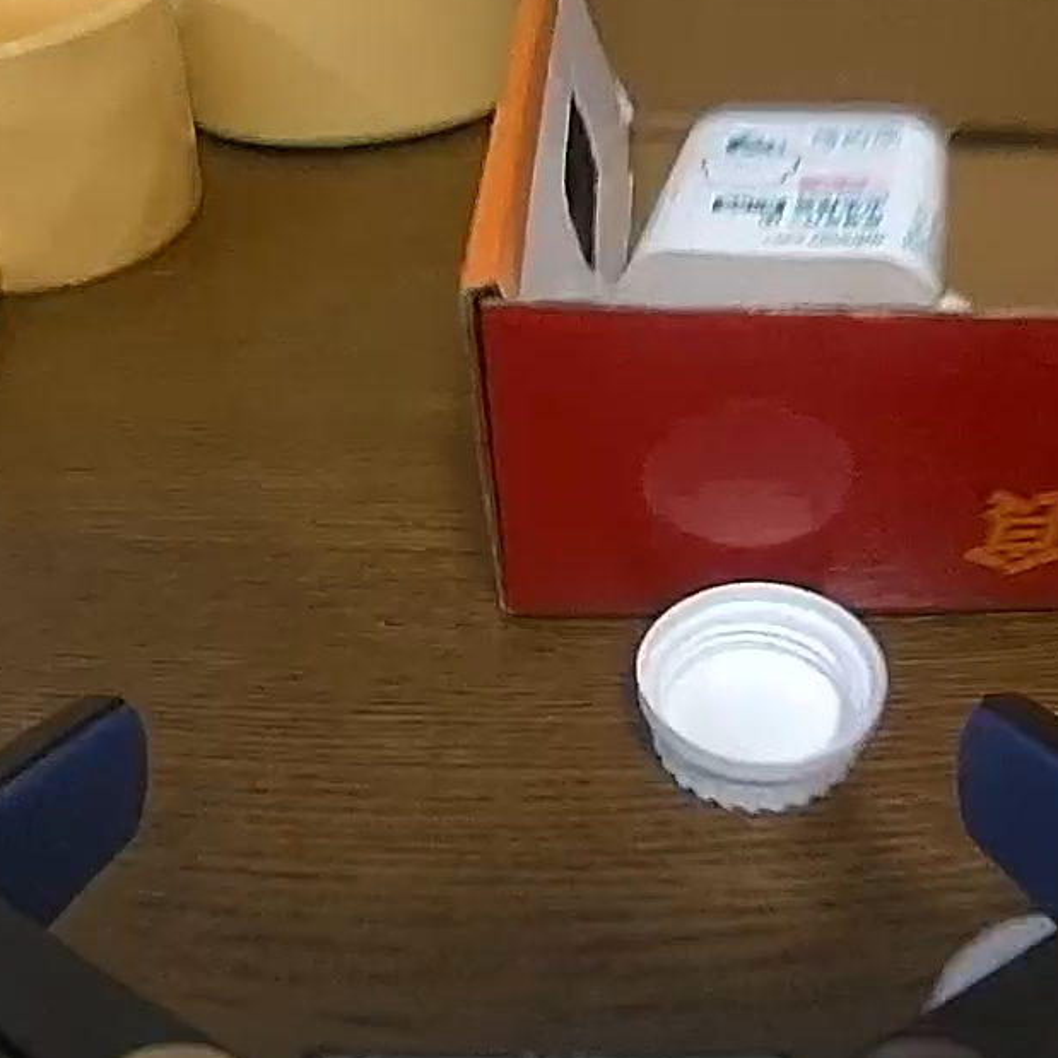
1. Would the white bottle cap at (759, 696) fit inside a box that only just holds the yellow mug?
A: yes
B: no
A
2. If a finger tracing straight across the picture must touch the yellow mug before the white bottle cap at (759, 696), does it start from the right or left?
A: left
B: right
A
3. Which of the yellow mug or the white bottle cap at (759, 696) could the wrist camera touch with a shorter straight move?
A: the yellow mug
B: the white bottle cap
B
4. In a horizontally flipped copy of this photo, which side of the yellow mug would the white bottle cap at (759, 696) be on: right or left?
A: right
B: left
B
5. Ranking the objects by how close they appear to the image's bottom edge, closest first, does the white bottle cap at (759, 696) rank above the yellow mug?
A: no
B: yes
B
6. If both were identical tools, which would look larger to this wrist camera, the white bottle cap at (759, 696) or the yellow mug?
A: the yellow mug
B: the white bottle cap
B
